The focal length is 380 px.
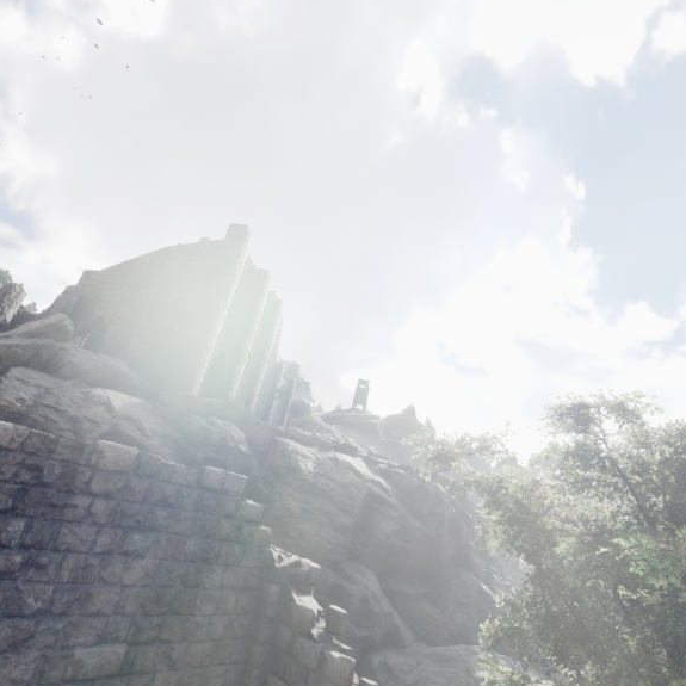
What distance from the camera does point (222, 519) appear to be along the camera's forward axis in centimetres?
801

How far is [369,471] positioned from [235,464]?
6817mm

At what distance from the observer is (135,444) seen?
46.2 feet

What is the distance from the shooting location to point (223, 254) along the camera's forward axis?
24.6 meters

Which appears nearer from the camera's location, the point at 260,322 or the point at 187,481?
the point at 187,481

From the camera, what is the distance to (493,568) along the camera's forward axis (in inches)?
1059

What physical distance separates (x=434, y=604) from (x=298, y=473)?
31.3 feet

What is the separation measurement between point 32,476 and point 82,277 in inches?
945

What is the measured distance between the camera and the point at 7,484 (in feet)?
18.6

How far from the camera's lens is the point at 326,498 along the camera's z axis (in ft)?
54.1

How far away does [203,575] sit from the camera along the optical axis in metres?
7.60

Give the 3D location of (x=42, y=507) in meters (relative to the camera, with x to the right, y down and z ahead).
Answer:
(-4.63, 2.53, 5.92)

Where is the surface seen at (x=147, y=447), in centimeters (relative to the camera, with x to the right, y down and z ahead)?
(-722, 385, 1412)

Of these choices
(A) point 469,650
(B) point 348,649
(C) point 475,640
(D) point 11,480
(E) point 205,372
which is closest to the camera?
(D) point 11,480

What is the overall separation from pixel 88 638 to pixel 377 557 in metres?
12.7

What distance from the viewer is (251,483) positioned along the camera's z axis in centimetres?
1611

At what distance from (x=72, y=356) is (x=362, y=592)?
15.4 metres

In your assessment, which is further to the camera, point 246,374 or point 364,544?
point 246,374

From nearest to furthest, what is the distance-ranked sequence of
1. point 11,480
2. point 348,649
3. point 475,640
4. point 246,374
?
point 11,480 → point 348,649 → point 475,640 → point 246,374

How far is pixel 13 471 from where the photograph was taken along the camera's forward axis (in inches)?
226

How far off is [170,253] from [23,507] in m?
22.5

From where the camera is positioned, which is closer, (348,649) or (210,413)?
(348,649)

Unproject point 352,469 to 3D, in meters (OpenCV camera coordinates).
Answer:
(0.43, 5.99, 18.36)
